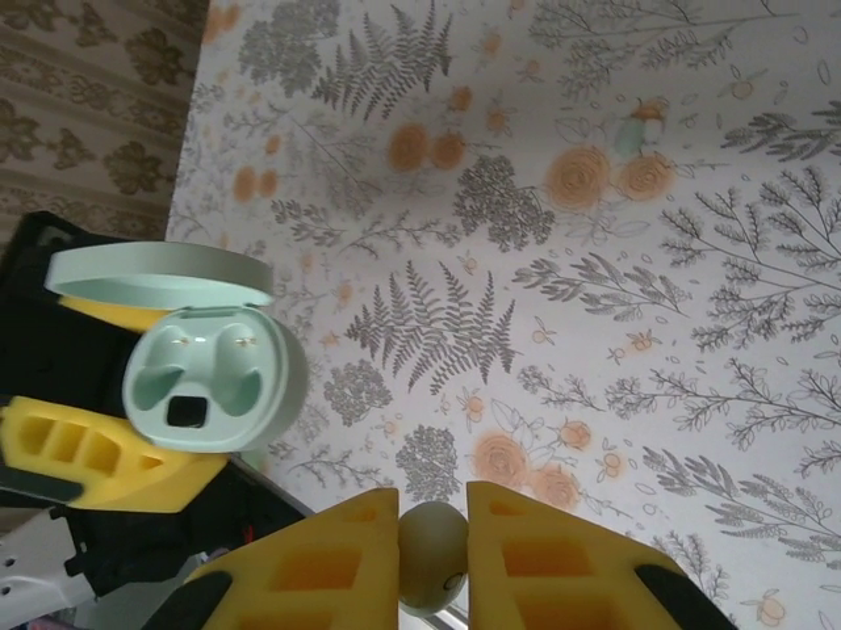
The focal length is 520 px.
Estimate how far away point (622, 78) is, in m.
0.314
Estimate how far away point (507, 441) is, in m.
0.345
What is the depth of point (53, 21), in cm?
55.6
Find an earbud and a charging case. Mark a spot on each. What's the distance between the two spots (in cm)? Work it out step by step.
Earbud: pixel (434, 528), depth ≈ 8.7 cm
Charging case: pixel (214, 379), depth ≈ 13.9 cm
Difference across the image ≈ 6.1 cm
Depth difference = 13.9 − 8.7 = 5.2 cm
Total distance = √(difference across the image² + depth difference²) = √(6.1² + 5.2²) = 8.0 cm
